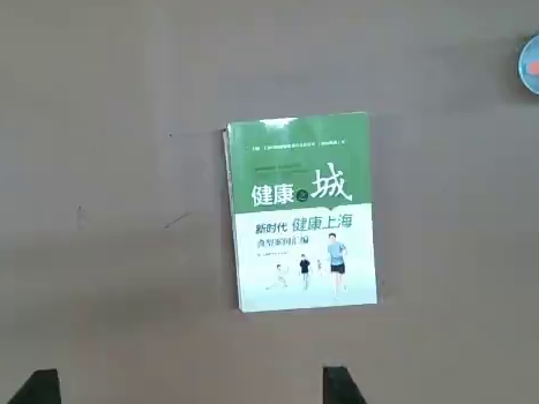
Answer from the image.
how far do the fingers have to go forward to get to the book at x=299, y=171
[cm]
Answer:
40.8
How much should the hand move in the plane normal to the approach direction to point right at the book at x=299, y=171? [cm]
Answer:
right: 10.6, then up: 6.0
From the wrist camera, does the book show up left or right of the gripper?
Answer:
right
